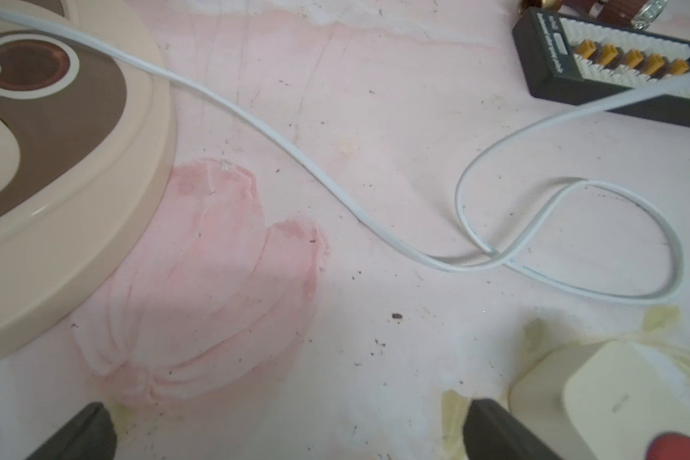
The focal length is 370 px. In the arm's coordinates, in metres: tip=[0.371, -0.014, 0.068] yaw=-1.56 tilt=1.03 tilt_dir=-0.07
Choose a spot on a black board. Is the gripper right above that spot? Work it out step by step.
Black board: pixel (611, 59)
Spot straight below the gripper: (274, 434)
Offset right in the picture: about 0.226 m
Offset up in the picture: about 0.209 m
Picture right, in the arm's axes = (cos(yaw), sin(yaw)) = (cos(-1.56), sin(-1.56)) = (0.011, -1.000)
Picture up, in the arm's axes = (-sin(yaw), cos(yaw)) = (1.000, 0.011)
Move = offset right * picture right + offset up * picture up = 0.226 * (0.011, -1.000) + 0.209 * (1.000, 0.011) = (0.211, -0.224) m
New position = tip + move = (0.371, -0.014) + (0.211, -0.224) = (0.582, -0.238) m
Distance to move = sqrt(0.211^2 + (-0.224)^2) = 0.308 m
Lined up (within 0.02 m)? 0.308 >= 0.02, so no
